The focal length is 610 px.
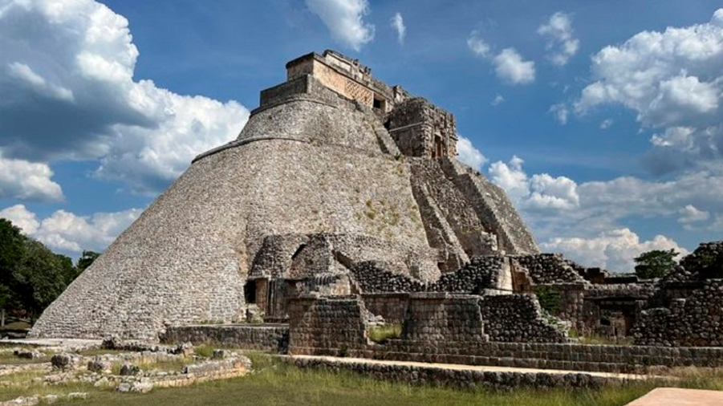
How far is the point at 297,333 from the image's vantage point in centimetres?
1672

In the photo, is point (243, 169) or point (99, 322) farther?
point (243, 169)

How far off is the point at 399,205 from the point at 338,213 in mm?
4617

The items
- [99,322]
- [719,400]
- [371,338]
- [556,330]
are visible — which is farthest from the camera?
[99,322]

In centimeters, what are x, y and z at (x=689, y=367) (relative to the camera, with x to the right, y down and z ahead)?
(579, 290, 1071)

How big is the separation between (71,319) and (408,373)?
17.9m

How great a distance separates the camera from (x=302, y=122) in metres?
36.9

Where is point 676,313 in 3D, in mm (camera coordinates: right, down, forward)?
(6410, 2248, 12367)

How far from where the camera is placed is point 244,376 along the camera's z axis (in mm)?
14352

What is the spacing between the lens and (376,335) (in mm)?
15680

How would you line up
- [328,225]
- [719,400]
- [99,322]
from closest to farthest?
[719,400] < [99,322] < [328,225]

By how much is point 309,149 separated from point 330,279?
12.6 m

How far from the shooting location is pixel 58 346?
21.2 metres

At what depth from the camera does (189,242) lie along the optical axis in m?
26.3

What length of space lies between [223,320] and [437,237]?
12.8 meters

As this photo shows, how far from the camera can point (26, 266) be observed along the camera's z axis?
1543 inches

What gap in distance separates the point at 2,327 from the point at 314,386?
1583 inches

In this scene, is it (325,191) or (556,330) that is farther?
(325,191)

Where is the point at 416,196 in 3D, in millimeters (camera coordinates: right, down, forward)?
(3199, -348, 35062)

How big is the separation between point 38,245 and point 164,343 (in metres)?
26.7

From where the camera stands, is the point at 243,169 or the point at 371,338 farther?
the point at 243,169

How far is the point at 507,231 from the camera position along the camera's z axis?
108 ft

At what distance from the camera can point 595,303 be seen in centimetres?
1728
